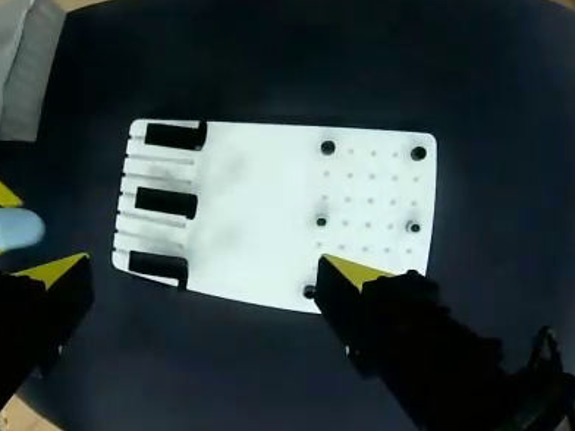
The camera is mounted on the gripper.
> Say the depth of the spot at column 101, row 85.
around 29 centimetres
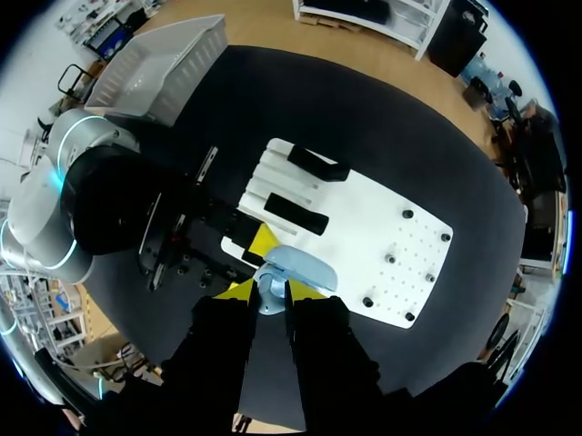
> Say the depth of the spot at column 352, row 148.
around 23 centimetres
